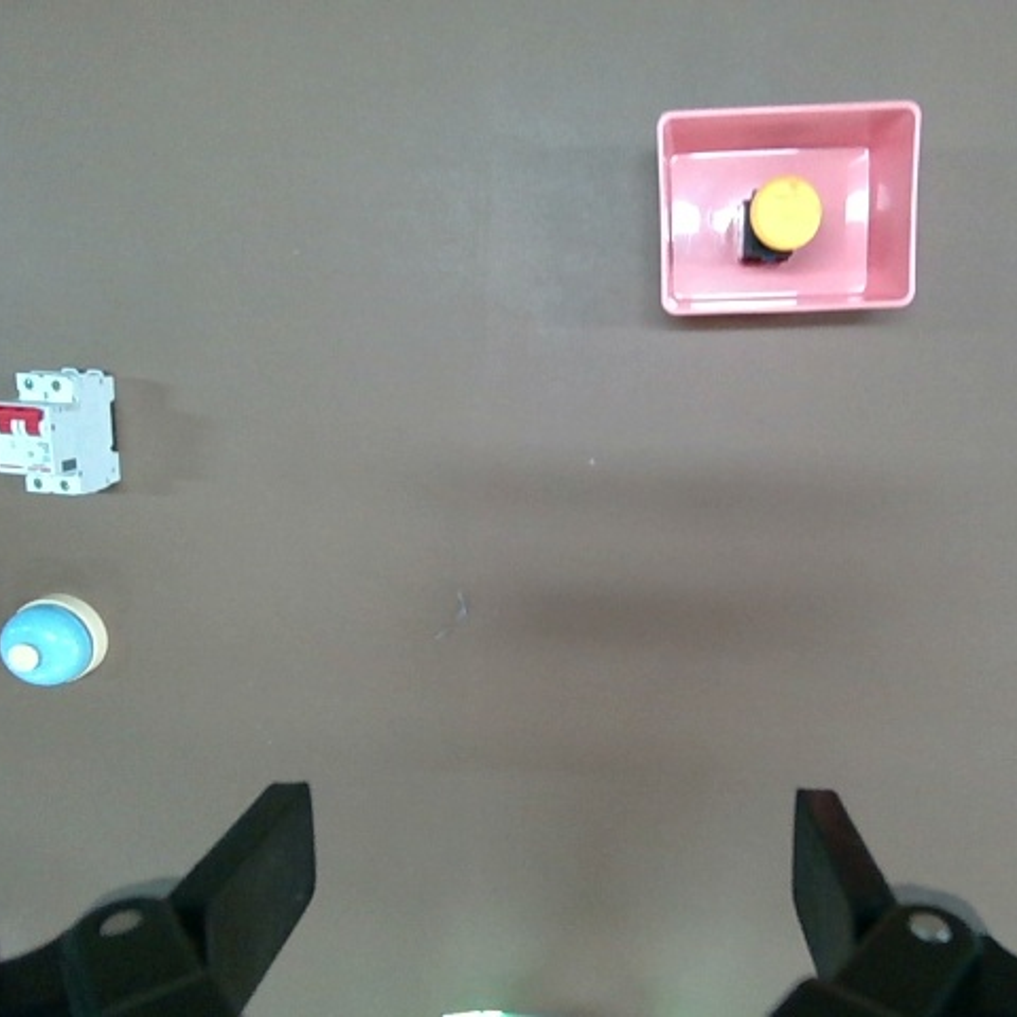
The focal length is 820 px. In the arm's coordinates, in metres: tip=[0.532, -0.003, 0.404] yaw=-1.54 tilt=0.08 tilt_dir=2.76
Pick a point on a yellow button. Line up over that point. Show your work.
Yellow button: at (787, 206)
Where the gripper would land: (614, 483)
Gap right in the image ≈ 0.099 m
Gap up in the image ≈ 0.166 m
Image right, in the arm's axes = (cos(yaw), sin(yaw)) = (cos(-1.54), sin(-1.54)) = (0.031, -1.000)
Image up, in the arm's axes = (-sin(yaw), cos(yaw)) = (1.000, 0.031)
Move = gap right * image right + gap up * image up = 0.099 * (0.031, -1.000) + 0.166 * (1.000, 0.031) = (0.169, -0.094) m
Goal = tip + move = (0.532, -0.003) + (0.169, -0.094) = (0.701, -0.097) m
Length of the move = sqrt(0.169^2 + (-0.094)^2) = 0.193 m
Lined up before the move (within 0.02 m)? 0.193 >= 0.02, so no
